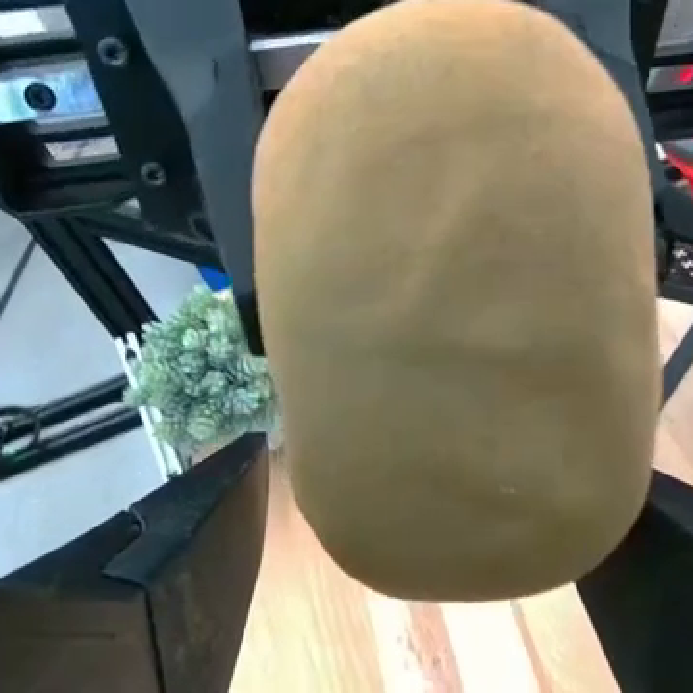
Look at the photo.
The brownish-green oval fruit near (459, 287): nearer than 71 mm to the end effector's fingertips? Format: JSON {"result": true}
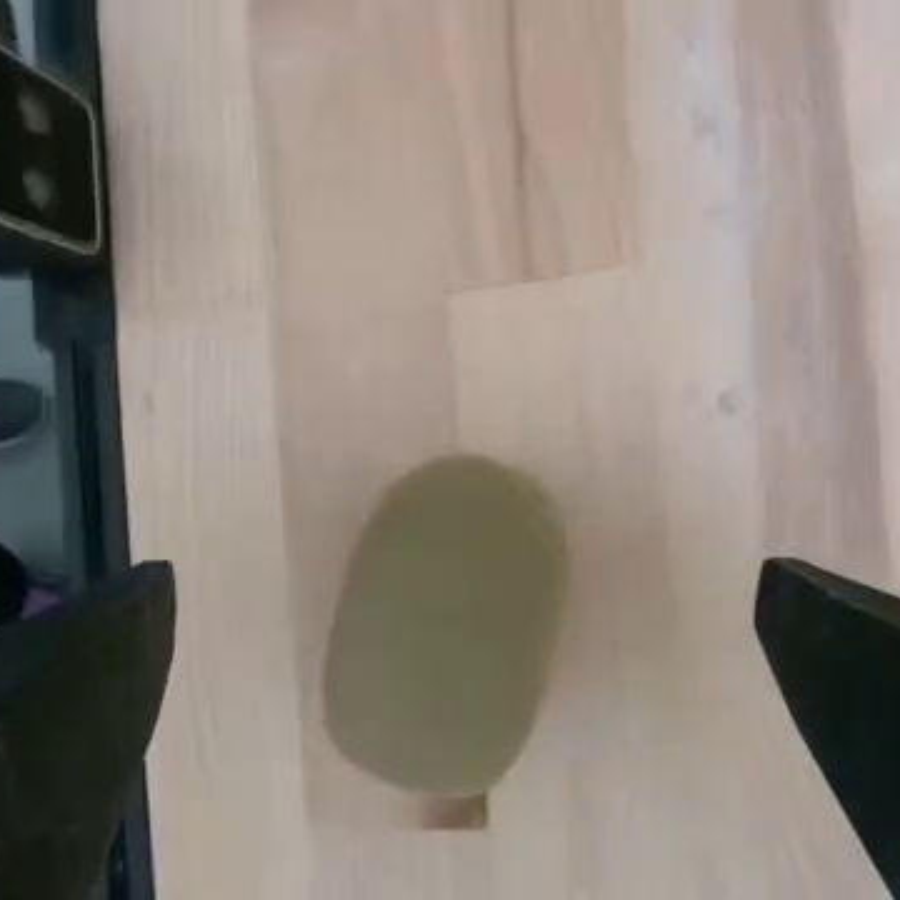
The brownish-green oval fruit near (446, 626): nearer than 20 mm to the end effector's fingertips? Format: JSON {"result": false}
